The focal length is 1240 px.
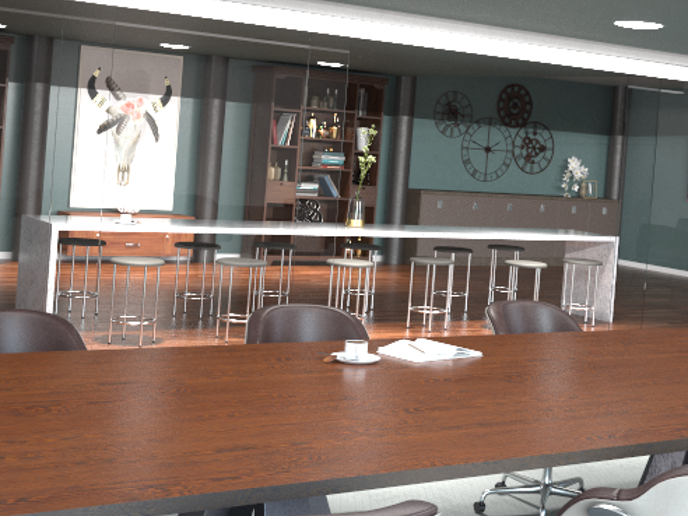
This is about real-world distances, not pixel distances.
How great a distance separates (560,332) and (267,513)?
2.15m

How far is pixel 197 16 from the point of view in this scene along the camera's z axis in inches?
240

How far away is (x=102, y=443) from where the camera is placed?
8.47ft

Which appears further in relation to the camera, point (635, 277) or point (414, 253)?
point (414, 253)

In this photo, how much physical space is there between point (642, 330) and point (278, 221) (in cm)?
239

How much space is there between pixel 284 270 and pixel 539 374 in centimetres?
305

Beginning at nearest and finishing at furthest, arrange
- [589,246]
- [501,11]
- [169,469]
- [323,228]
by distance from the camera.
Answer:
[169,469] → [501,11] → [323,228] → [589,246]

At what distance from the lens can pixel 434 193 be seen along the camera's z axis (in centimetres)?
1351

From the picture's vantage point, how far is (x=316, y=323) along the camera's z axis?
4341 mm

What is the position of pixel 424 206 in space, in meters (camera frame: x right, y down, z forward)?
(0.87, -0.56, 13.47)

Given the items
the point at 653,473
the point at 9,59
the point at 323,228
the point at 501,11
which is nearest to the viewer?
the point at 653,473

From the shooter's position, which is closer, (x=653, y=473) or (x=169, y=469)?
(x=169, y=469)

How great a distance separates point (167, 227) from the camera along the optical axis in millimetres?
6167

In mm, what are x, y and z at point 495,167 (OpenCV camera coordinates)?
(1770, -1059, 14400)

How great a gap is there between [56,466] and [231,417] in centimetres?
54

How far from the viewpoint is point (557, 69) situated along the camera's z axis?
10013 millimetres

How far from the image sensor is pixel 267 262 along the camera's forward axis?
647cm

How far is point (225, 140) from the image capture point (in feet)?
20.5

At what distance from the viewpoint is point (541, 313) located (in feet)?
15.9

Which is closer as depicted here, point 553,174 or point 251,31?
point 251,31

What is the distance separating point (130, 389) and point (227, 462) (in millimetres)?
681

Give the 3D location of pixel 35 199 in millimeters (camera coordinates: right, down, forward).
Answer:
(-1389, -274, 5835)

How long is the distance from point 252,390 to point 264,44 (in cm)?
344
